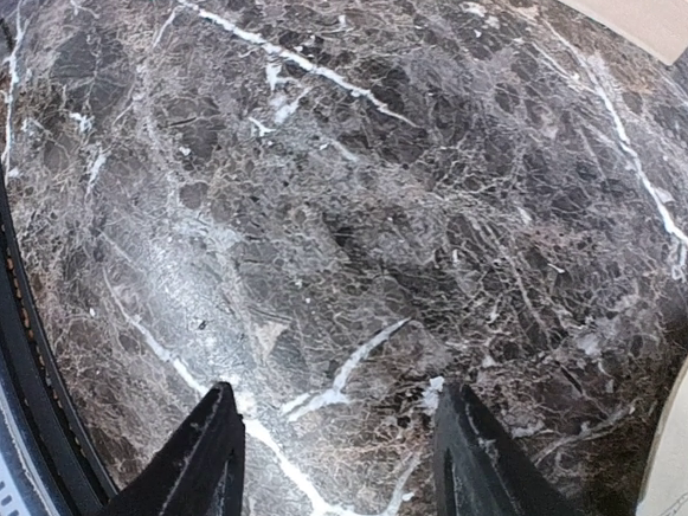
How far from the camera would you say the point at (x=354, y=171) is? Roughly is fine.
The camera is 195 mm from the point at (x=354, y=171).

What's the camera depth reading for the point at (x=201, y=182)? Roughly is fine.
It's about 203 mm away.

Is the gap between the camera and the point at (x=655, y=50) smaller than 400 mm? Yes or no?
Yes.

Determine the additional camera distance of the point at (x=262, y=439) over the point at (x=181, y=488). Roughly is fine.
Estimated 125 mm.

